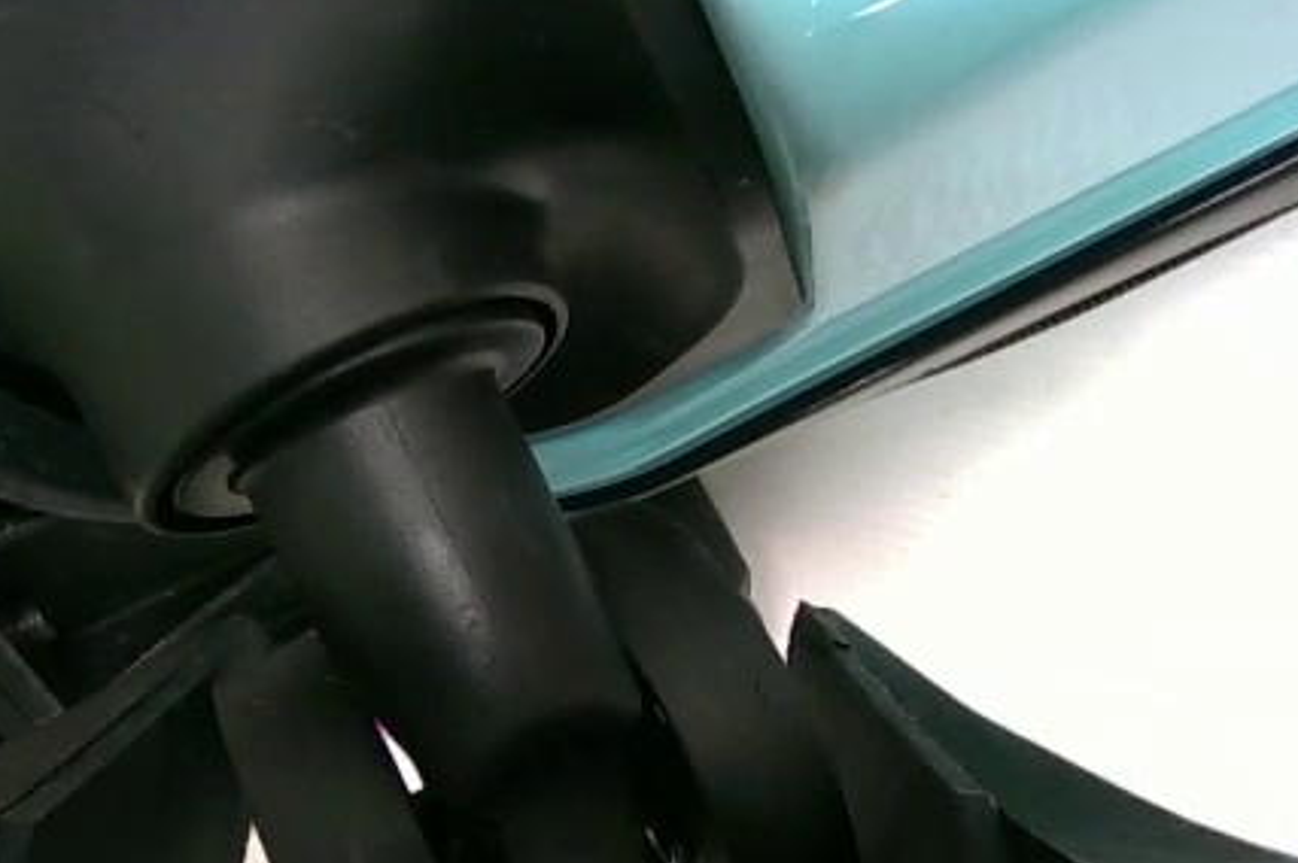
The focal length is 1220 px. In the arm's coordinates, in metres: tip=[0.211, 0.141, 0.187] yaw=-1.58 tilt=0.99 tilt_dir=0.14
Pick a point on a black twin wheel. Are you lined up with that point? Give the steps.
Black twin wheel: at (758, 794)
Where the gripper would land, going straight down: (535, 630)
Offset right in the image: about 0.029 m
Offset up in the image: about -0.015 m
Image right, in the arm's axes = (cos(yaw), sin(yaw)) = (cos(-1.58), sin(-1.58)) = (-0.009, -1.000)
Image up, in the arm's axes = (-sin(yaw), cos(yaw)) = (1.000, -0.009)
Move = offset right * image right + offset up * image up = 0.029 * (-0.009, -1.000) + (-0.015) * (1.000, -0.009) = (-0.015, -0.029) m
New position = tip + move = (0.211, 0.141) + (-0.015, -0.029) = (0.196, 0.112) m
Distance to move = sqrt((-0.015)^2 + (-0.029)^2) = 0.033 m
Lined up (within 0.02 m)? 0.033 >= 0.02, so no
